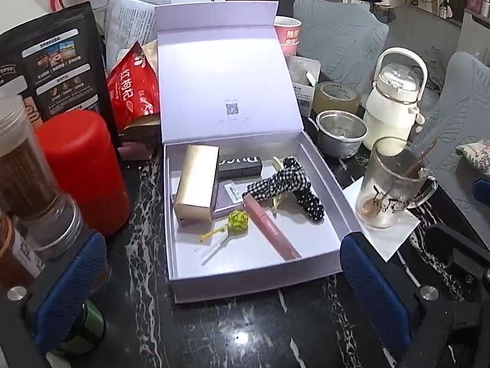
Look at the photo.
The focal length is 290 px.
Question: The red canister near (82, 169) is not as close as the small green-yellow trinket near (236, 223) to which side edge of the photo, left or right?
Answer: Right.

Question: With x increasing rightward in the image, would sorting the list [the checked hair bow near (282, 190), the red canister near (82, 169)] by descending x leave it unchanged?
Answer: Yes.

